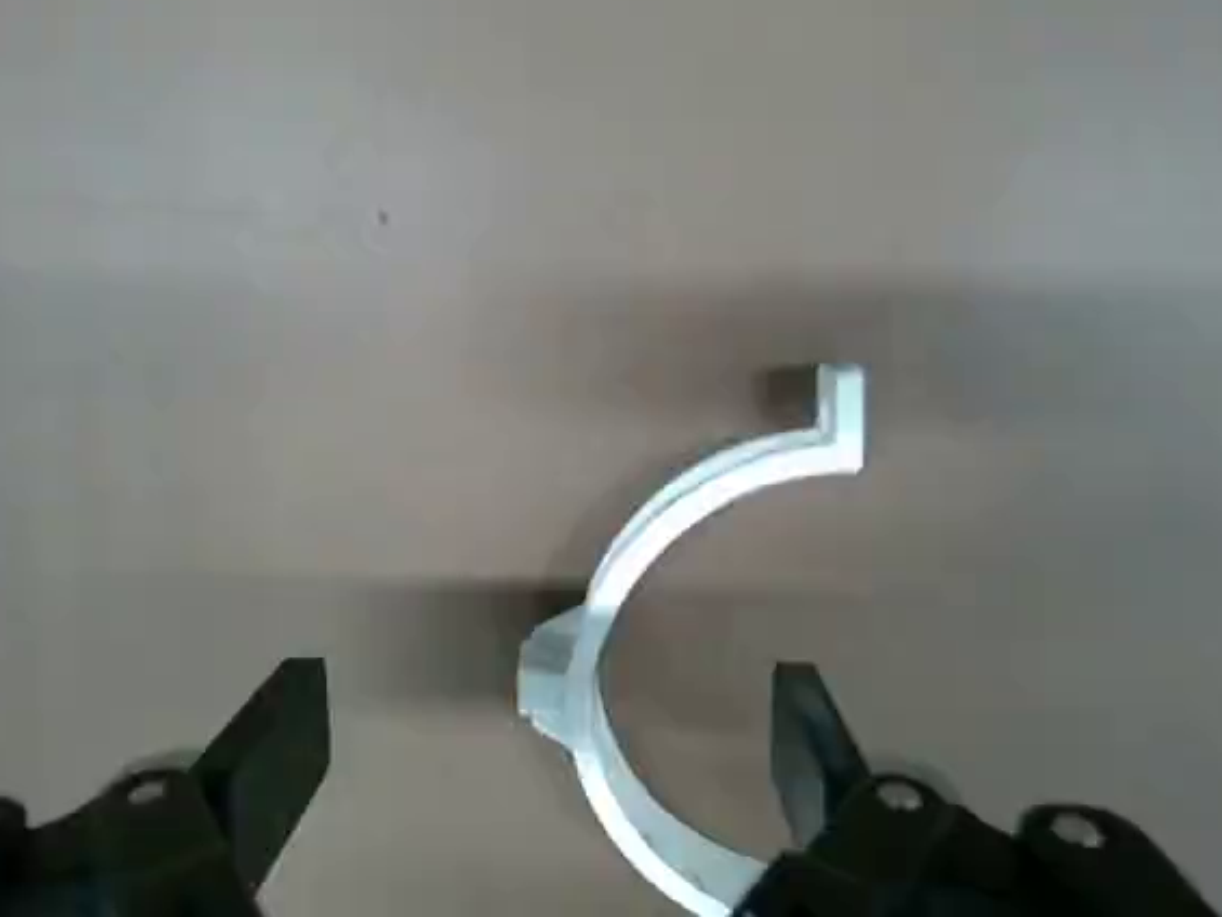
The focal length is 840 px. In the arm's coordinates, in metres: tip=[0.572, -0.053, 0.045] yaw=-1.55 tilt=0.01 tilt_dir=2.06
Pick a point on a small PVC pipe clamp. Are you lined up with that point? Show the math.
Small PVC pipe clamp: at (704, 874)
Where the gripper would land: (568, 599)
Error right in the picture ≈ 0.032 m
Error up in the picture ≈ -0.064 m
Picture right, in the arm's axes = (cos(yaw), sin(yaw)) = (cos(-1.55), sin(-1.55)) = (0.021, -1.000)
Picture up, in the arm's axes = (-sin(yaw), cos(yaw)) = (1.000, 0.021)
Move = error right * picture right + error up * picture up = 0.032 * (0.021, -1.000) + (-0.064) * (1.000, 0.021) = (-0.063, -0.033) m
Target = tip + move = (0.572, -0.053) + (-0.063, -0.033) = (0.509, -0.086) m
Distance to move = sqrt((-0.063)^2 + (-0.033)^2) = 0.071 m
Lined up (within 0.02 m)? 0.071 >= 0.02, so no
